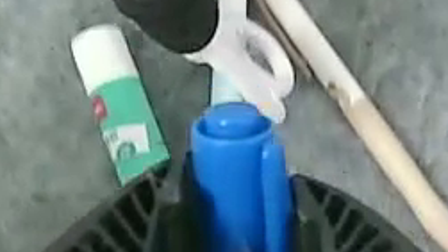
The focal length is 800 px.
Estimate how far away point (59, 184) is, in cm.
30.5
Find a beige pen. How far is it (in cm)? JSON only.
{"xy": [315, 49], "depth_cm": 30.8}
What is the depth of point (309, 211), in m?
0.121
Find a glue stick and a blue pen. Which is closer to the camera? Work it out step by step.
Glue stick: at (125, 117), depth ≈ 29.8 cm
Blue pen: at (236, 152), depth ≈ 11.7 cm
Depths: 11.7 < 29.8
Answer: blue pen
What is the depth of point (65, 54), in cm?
32.3
